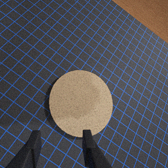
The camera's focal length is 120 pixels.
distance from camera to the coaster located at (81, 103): 150 millimeters
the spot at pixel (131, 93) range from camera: 185 millimeters
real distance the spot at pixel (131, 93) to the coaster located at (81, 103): 83 millimeters
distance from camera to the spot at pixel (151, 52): 221 millimeters
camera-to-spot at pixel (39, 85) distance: 142 millimeters
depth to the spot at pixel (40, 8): 169 millimeters
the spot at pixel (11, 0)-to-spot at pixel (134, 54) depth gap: 50 millimeters
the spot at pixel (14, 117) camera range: 123 millimeters
